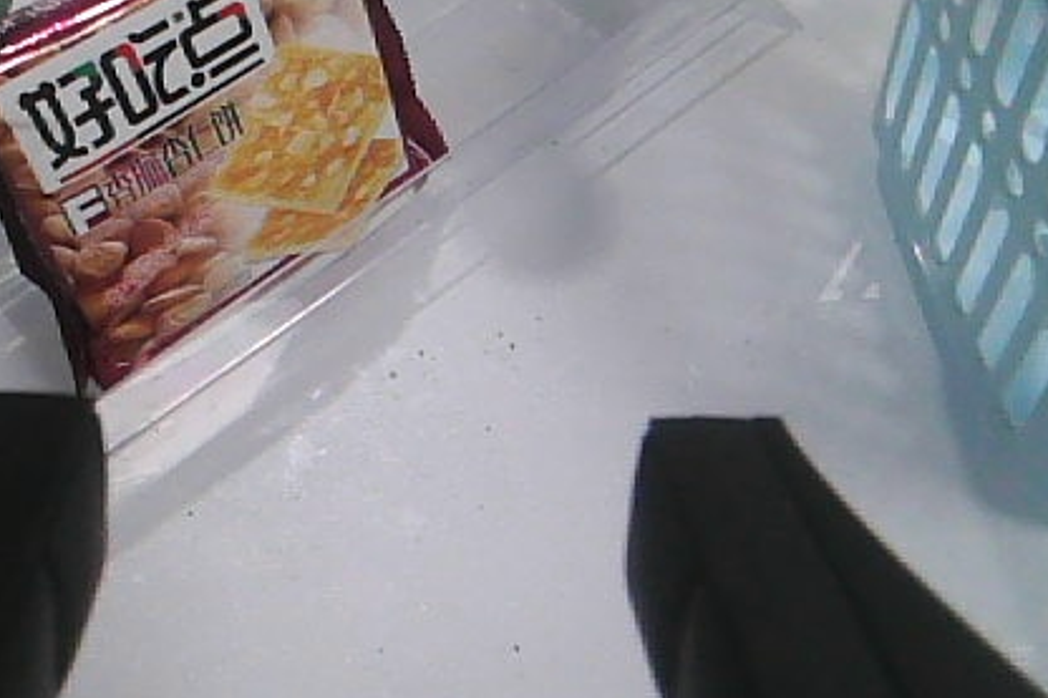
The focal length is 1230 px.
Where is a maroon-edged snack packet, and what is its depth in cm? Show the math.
Pixel: (190, 122)
Edges: (8, 231), (384, 4)
Size in pixels = √((384 - 8)² + (231 - 4)²) = 439 px
True size ≈ 13.4 cm
Distance from the camera = focal length × true size / size in pixels = 1230 × 13.4 / 439 = 37.5 cm
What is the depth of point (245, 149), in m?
0.374
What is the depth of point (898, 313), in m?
0.412
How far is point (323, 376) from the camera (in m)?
0.406
